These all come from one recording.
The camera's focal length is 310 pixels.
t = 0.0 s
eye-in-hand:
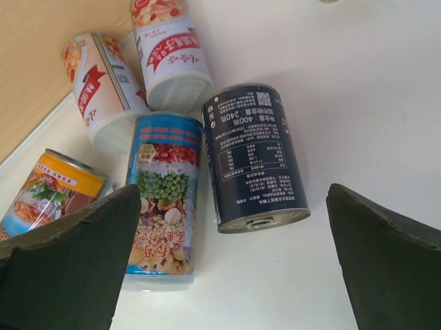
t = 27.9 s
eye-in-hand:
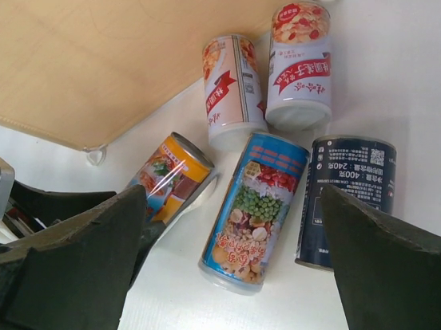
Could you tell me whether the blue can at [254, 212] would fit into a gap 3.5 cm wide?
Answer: No.
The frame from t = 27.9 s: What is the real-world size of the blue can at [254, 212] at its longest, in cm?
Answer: Around 13.5 cm long.
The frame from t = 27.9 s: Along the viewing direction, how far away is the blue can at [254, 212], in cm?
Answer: Estimated at 28.0 cm.
